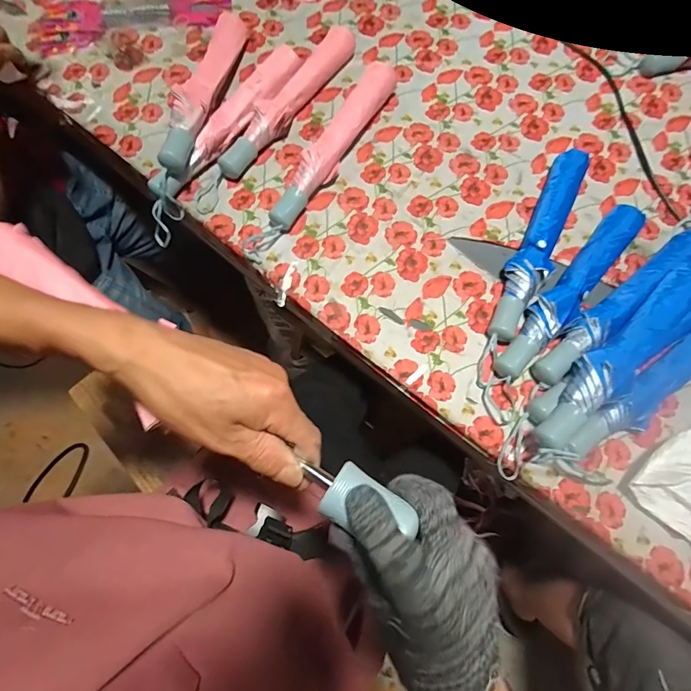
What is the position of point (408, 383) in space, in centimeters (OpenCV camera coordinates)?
(9.0, 5.5, 56.6)

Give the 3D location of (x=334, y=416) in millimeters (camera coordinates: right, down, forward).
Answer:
(-18, 124, 692)

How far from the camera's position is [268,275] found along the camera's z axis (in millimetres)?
610

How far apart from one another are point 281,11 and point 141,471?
2.990 feet

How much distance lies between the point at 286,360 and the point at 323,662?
1034mm

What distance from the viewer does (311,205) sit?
0.648 m

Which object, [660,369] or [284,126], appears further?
[284,126]

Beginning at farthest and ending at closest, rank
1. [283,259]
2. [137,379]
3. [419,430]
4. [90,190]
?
[419,430] → [90,190] → [283,259] → [137,379]

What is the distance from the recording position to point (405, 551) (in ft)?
0.691

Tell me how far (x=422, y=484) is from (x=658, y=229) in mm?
670

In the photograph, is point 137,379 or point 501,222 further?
point 501,222

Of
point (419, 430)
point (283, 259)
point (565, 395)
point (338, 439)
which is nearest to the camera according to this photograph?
point (565, 395)

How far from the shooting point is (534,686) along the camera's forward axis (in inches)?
39.88

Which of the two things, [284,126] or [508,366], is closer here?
[508,366]

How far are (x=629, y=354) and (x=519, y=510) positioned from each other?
76.8cm

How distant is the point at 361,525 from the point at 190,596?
0.430ft

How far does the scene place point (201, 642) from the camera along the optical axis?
267mm

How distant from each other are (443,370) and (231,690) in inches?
16.61

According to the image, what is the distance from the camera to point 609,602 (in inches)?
25.66

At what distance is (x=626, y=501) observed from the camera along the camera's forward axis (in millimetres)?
523

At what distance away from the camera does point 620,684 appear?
590 millimetres

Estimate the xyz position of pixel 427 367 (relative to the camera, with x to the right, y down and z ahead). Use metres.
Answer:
(0.118, 0.032, 0.572)

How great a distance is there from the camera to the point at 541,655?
101.1cm
